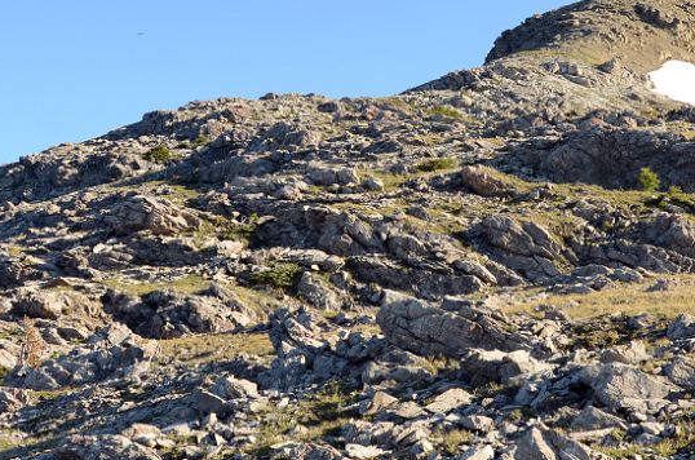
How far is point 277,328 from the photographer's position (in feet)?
111

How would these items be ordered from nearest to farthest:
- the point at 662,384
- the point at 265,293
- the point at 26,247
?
the point at 662,384 → the point at 265,293 → the point at 26,247

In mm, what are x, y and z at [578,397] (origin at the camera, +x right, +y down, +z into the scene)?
(5043, 3648, 19908)

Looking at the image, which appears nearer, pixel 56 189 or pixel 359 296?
pixel 359 296

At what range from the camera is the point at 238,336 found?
3592 centimetres

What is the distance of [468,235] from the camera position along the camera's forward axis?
5338cm

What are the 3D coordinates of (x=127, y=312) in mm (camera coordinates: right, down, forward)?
(-10807, 4044, 46940)

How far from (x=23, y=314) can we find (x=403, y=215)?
21.5m

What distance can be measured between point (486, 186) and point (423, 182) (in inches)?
170

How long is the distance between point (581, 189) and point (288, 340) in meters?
35.1

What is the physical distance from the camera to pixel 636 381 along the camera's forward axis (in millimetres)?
19597

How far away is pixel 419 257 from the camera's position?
50.8m

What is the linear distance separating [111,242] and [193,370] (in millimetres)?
28301

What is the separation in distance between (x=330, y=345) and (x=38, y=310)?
79.2 feet

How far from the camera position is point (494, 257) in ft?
170

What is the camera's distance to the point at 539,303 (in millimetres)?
33595

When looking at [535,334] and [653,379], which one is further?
[535,334]

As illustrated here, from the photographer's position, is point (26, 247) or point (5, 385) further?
point (26, 247)

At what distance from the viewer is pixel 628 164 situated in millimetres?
65337

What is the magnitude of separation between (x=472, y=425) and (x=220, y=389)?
8.64 meters

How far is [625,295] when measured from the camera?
33.1 m

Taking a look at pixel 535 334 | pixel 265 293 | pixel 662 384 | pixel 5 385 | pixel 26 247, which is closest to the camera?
pixel 662 384

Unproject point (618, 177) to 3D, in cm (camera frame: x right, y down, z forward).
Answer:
(1947, -374, 6493)
